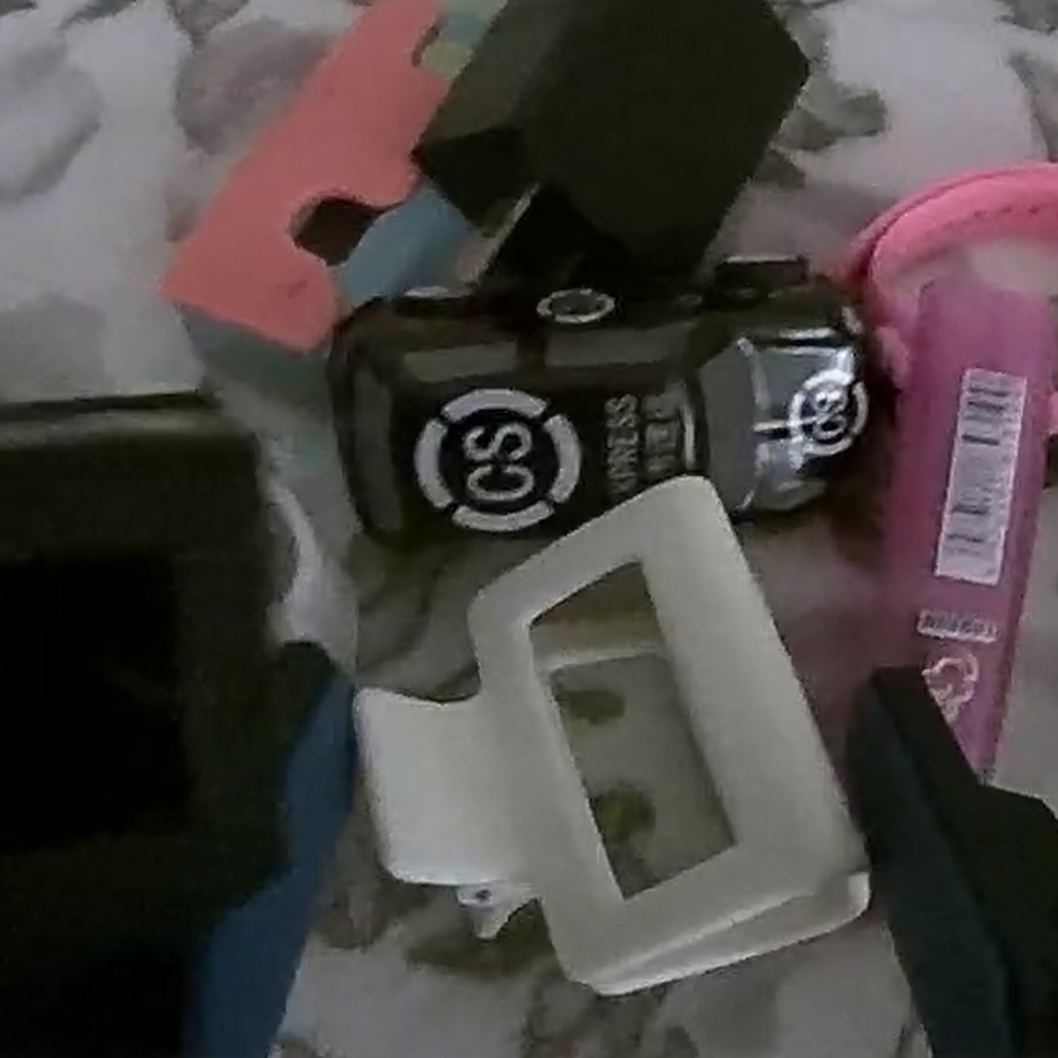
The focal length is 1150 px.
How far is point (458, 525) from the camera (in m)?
0.138
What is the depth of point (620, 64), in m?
0.154
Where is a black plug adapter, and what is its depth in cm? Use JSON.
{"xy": [621, 92], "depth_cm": 15.4}
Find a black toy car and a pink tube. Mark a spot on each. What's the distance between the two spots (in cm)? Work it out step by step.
Black toy car: at (607, 419), depth ≈ 13.5 cm
Pink tube: at (975, 489), depth ≈ 13.7 cm
Gap across the image ≈ 4.7 cm
Depth gap = 13.7 - 13.5 = 0.2 cm
Distance = √(gap across the image² + depth gap²) = √(4.7² + 0.2²) = 4.7 cm
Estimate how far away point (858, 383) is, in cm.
14.8
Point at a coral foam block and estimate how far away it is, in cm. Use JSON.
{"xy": [315, 177], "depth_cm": 16.8}
